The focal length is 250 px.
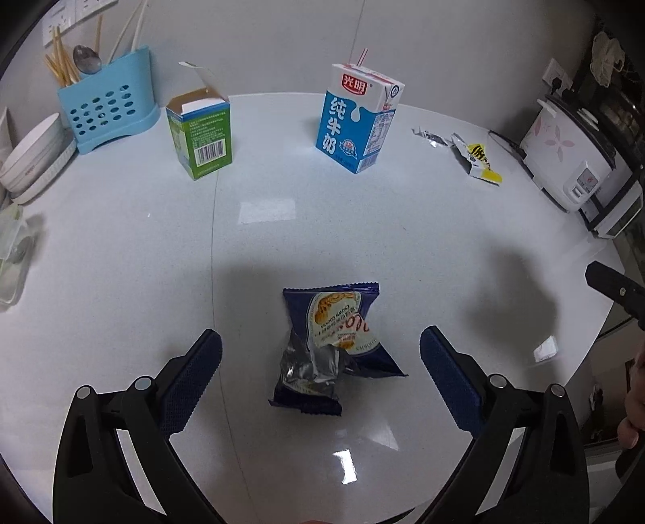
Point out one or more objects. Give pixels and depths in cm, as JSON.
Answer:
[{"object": "opened green box", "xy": [199, 134], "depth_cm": 18.5}, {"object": "blue-and-white milk carton", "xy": [358, 120], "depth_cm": 21.2}, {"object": "glossy white table", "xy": [121, 257], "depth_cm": 16.9}]

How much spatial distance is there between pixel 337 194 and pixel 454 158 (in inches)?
9.62

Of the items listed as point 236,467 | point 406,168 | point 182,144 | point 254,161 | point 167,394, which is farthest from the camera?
point 406,168

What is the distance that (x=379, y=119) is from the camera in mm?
207

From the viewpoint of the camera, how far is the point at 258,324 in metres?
0.165

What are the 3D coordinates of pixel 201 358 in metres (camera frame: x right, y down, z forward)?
(-0.048, 0.038, 0.087)

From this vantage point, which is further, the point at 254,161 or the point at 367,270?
the point at 254,161

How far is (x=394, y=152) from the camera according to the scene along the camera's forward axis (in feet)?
0.981

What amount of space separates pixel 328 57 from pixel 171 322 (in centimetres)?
43.2

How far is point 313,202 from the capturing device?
0.228 meters

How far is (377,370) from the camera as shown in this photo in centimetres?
12.6

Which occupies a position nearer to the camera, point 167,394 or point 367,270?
point 167,394

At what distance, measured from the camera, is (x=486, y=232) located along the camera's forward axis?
0.253 m

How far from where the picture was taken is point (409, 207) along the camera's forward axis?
24.6 centimetres

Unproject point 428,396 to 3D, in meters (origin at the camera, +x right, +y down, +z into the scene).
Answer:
(0.081, 0.098, 0.153)

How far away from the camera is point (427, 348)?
0.328 feet

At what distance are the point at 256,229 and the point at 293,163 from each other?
0.321 ft

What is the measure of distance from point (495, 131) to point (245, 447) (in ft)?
2.610
